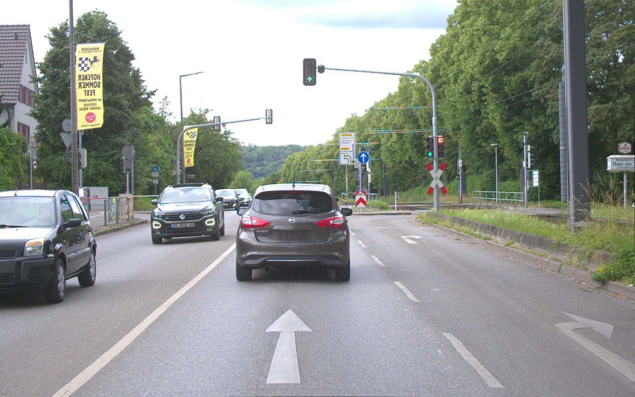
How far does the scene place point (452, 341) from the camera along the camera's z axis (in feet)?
35.4

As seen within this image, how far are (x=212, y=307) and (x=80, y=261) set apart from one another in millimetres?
2802

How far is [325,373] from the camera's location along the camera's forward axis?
898 cm

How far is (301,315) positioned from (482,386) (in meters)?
4.78

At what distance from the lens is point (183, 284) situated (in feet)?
56.2

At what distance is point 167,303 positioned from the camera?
568 inches

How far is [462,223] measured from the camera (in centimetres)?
3555

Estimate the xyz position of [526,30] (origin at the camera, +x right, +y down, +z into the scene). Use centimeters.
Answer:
(1330, -1025, 7152)

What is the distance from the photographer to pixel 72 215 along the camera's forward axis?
1626 centimetres

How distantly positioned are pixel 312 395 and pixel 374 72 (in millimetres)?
36254

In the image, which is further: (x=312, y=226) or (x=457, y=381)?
(x=312, y=226)

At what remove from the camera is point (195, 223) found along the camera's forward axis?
30008 mm

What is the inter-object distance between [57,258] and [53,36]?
5820 cm

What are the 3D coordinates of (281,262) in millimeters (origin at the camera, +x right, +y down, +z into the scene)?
(-493, 984, 16620)

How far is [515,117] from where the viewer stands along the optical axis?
238 ft

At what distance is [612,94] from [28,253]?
56707 millimetres

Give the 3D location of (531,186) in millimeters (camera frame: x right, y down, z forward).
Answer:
(14022, -522, 73310)

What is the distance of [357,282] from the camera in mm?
17162

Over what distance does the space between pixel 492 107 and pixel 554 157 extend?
9.38m

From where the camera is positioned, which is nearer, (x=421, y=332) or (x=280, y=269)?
(x=421, y=332)

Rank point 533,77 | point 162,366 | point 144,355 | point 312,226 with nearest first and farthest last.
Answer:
point 162,366 → point 144,355 → point 312,226 → point 533,77

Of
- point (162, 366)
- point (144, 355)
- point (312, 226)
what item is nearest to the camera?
point (162, 366)

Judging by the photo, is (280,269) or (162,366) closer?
(162,366)
